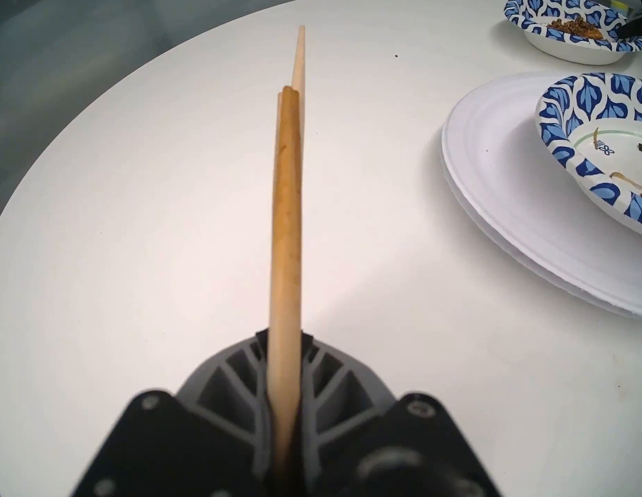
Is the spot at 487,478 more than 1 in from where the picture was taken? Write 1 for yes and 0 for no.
1
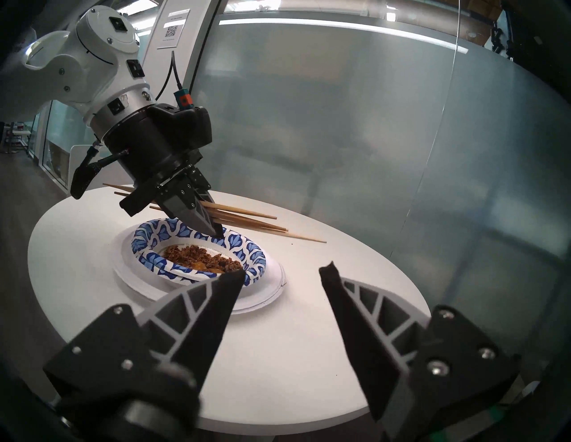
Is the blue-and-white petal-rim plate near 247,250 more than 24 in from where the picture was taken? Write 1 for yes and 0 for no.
0
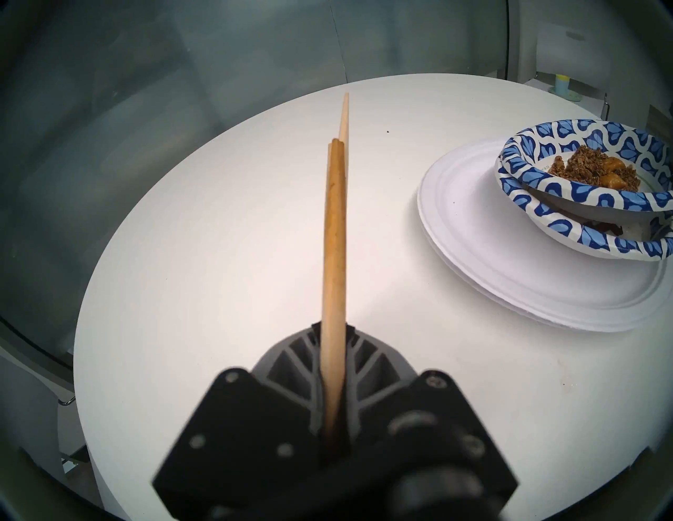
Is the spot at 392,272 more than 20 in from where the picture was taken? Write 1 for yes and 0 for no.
0
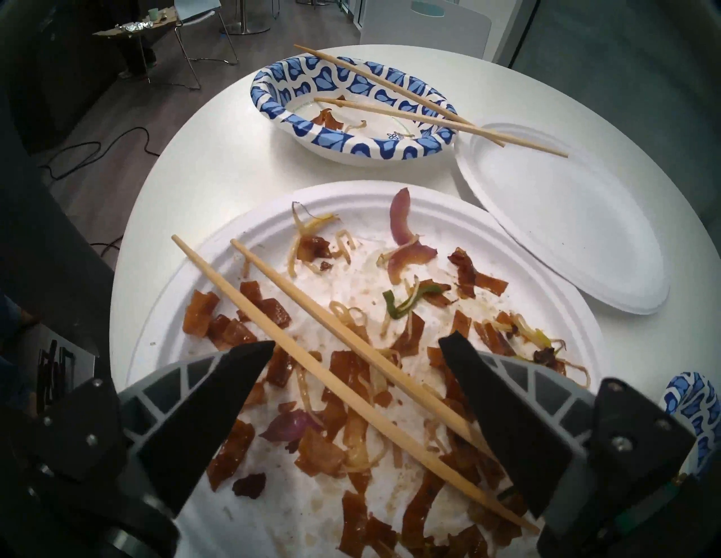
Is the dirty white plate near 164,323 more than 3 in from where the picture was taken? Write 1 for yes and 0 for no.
1
